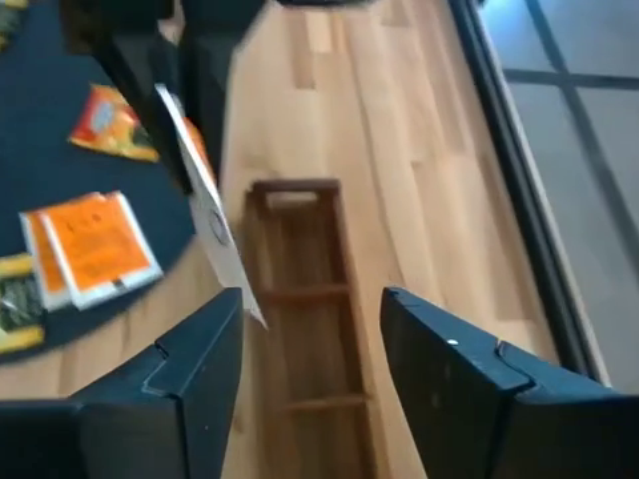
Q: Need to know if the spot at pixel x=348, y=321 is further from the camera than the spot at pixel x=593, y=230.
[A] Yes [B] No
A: [B] No
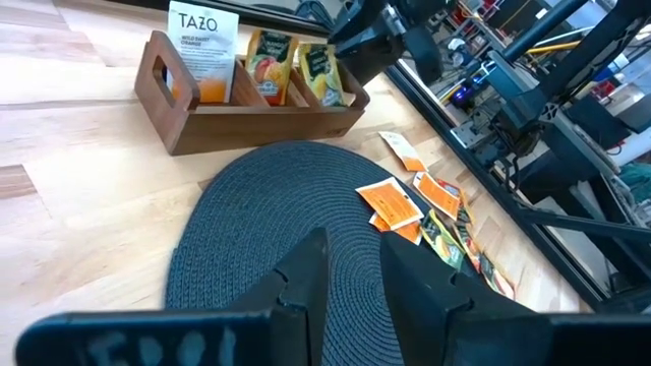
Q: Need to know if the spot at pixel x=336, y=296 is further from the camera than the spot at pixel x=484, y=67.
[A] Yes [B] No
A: [B] No
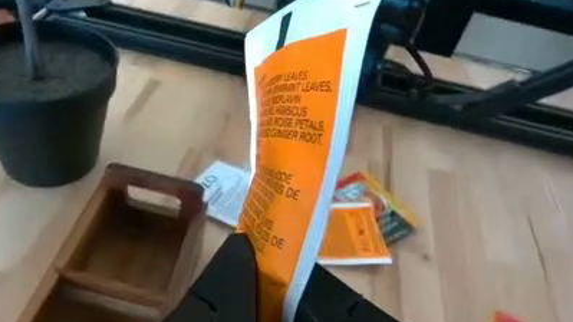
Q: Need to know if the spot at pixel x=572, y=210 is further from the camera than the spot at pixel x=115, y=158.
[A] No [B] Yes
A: [B] Yes
